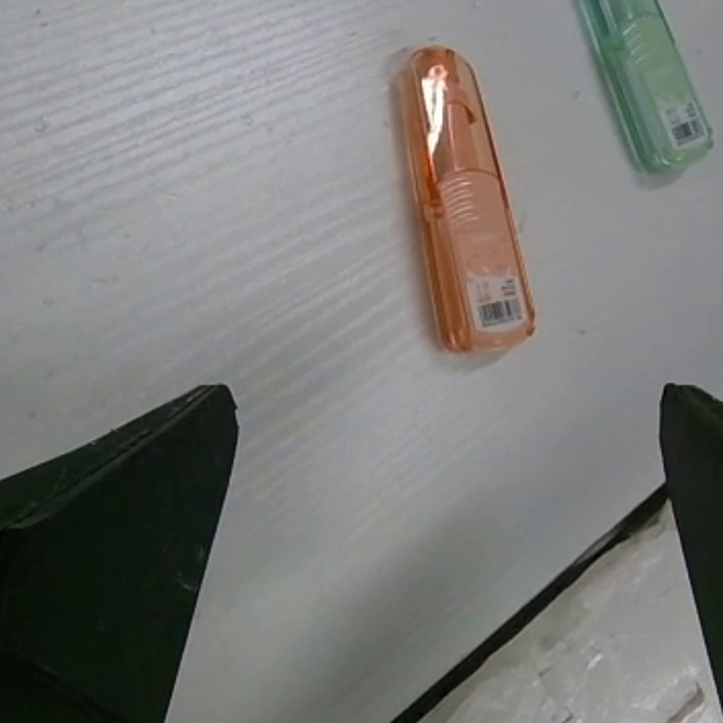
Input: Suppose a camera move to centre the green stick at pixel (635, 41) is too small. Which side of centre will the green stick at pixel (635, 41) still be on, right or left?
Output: right
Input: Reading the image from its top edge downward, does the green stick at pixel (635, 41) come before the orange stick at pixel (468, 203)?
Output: yes
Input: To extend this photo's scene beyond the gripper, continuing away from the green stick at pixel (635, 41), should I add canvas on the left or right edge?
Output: left
